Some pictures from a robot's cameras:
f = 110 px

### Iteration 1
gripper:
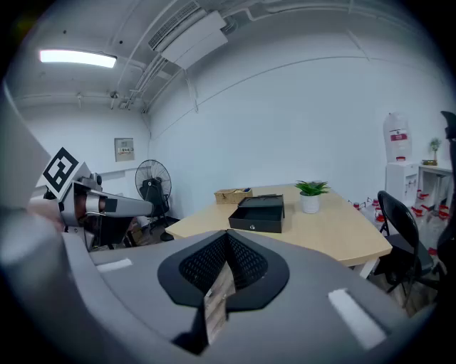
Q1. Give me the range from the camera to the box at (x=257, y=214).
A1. about 0.56 m


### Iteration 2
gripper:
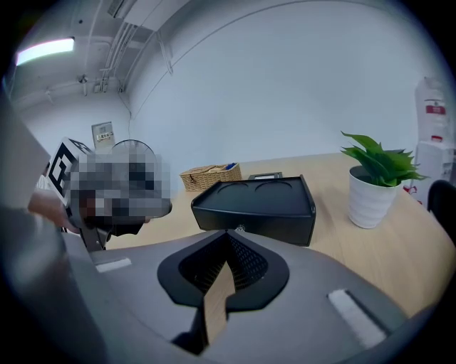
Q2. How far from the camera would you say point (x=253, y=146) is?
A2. about 0.85 m

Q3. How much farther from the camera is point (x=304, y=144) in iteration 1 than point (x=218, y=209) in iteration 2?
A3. 0.73 m

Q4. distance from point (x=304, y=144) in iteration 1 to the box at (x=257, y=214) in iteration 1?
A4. about 0.91 m

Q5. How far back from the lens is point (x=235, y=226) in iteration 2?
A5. about 0.20 m

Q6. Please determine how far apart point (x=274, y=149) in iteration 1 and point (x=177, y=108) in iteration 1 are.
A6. about 1.88 m

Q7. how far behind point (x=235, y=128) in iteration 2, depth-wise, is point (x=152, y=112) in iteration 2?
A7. about 0.43 m

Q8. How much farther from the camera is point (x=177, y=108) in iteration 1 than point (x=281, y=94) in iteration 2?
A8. 1.10 m

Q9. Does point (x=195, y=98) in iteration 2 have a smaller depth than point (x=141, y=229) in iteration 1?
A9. yes

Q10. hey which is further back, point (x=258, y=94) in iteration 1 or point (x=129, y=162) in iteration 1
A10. point (x=129, y=162) in iteration 1

